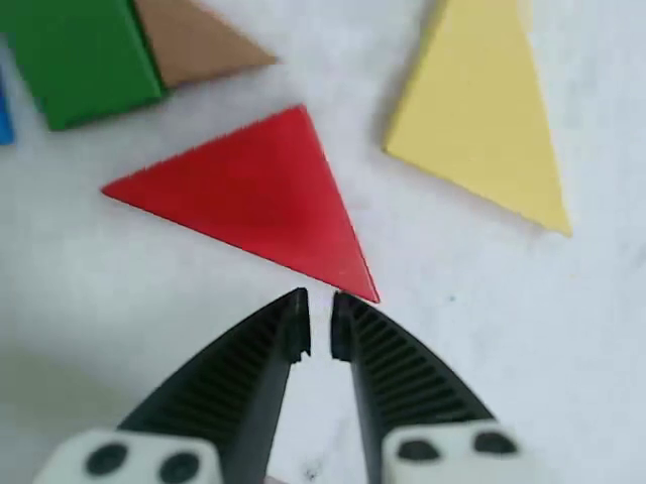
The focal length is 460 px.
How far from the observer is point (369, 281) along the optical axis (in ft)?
0.51

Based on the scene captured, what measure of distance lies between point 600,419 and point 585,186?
103 millimetres

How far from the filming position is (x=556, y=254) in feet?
0.54

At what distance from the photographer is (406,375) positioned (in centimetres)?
9.5

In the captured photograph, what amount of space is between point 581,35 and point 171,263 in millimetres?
149

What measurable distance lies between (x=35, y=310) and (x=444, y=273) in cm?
14.4

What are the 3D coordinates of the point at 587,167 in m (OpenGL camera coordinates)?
(0.090, 0.022, -0.153)

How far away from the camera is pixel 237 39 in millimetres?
129

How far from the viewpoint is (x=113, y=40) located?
0.12 meters

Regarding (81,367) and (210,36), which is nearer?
(210,36)

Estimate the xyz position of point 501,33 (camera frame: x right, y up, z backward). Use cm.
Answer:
(5.1, 5.6, -12.8)

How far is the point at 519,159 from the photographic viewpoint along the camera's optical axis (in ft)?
0.46

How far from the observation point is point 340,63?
0.14 meters

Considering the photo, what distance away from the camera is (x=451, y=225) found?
0.518 ft

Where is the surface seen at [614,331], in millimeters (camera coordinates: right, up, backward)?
(114, -37, -176)

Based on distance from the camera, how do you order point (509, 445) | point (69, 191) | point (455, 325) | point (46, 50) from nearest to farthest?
point (509, 445), point (46, 50), point (69, 191), point (455, 325)

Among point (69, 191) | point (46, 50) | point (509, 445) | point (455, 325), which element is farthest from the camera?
point (455, 325)

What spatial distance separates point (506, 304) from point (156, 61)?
14.2 centimetres

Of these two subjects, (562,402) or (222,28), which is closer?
(222,28)

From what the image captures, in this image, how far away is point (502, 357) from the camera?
17.7cm

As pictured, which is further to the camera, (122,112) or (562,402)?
(562,402)

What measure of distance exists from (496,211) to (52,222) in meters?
0.15

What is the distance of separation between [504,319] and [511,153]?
0.07 m
